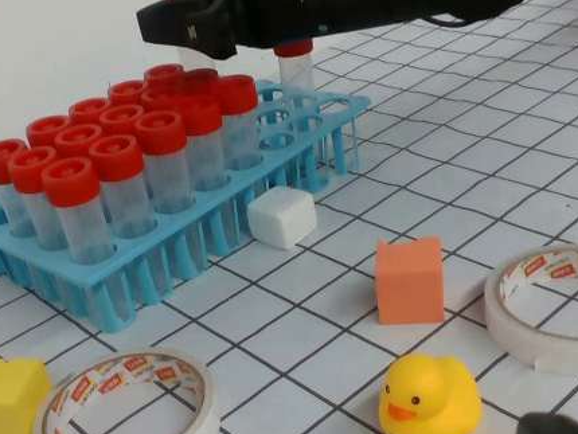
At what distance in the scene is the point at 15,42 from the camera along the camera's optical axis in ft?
2.18

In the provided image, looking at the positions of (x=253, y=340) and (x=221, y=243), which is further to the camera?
(x=221, y=243)

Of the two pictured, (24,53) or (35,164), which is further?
(24,53)

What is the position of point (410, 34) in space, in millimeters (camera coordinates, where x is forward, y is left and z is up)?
(972, -141, 212)

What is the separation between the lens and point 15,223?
51.4 centimetres

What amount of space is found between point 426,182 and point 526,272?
154mm

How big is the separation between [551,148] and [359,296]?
24.3 centimetres

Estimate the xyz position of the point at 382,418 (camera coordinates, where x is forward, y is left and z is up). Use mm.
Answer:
(390, -45, -97)

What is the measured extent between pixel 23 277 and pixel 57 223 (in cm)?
9.8

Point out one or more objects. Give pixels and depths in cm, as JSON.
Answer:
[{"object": "yellow duck", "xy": [430, 402], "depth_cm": 37.4}]

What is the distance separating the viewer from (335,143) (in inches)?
25.06

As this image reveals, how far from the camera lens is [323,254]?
1.833ft

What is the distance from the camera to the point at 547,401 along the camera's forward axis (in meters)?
0.41

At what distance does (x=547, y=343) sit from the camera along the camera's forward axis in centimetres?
43.0

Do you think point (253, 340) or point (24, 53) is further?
point (24, 53)

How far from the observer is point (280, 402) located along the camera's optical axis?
43.1cm

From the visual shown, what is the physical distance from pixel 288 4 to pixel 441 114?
0.31 metres

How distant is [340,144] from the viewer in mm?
638
